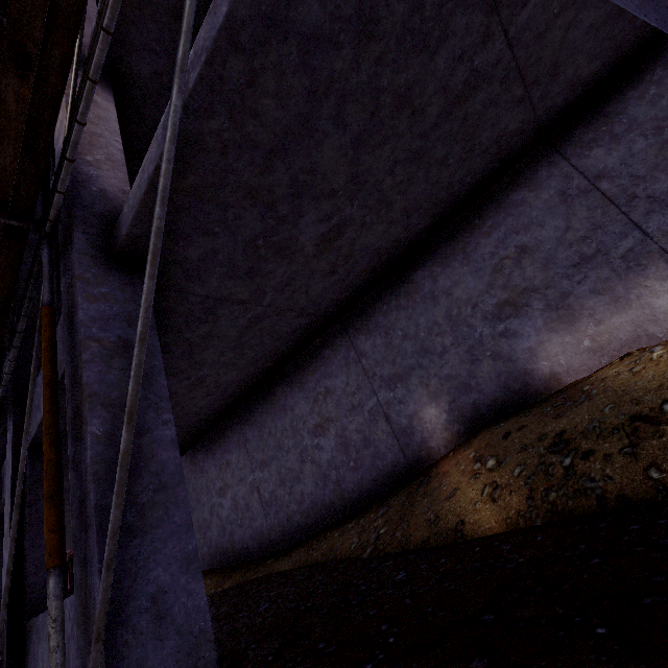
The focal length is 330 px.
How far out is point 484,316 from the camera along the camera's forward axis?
4.64 m

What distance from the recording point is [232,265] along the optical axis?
13.4 ft

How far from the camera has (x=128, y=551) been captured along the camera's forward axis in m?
2.19

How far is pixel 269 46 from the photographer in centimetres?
237

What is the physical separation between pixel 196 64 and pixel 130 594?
3561mm

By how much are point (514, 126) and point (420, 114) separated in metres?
1.42

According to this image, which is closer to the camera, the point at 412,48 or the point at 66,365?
the point at 412,48

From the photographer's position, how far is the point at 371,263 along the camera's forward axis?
5.19 meters

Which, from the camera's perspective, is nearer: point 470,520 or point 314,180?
point 470,520

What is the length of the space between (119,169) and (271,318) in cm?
278

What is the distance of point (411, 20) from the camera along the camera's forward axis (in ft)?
8.43

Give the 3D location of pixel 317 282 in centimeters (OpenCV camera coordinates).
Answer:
(-25, -78, 507)

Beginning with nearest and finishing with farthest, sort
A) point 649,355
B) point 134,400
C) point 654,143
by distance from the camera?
point 134,400 → point 649,355 → point 654,143

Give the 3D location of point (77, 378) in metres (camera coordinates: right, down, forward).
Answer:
(-2.10, 0.36, 2.73)

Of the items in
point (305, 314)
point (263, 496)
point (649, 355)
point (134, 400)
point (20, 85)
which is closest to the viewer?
point (134, 400)

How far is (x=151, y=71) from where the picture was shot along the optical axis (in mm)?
5395

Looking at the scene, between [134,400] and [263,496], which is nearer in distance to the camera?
[134,400]

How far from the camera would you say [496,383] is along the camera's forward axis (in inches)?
176

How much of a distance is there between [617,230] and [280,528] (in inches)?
299

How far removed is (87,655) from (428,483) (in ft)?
11.3

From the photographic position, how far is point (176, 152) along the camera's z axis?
108 inches

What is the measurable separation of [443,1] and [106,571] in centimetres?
424

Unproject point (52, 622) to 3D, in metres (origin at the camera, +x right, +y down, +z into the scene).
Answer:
(-1.64, 1.69, 1.95)
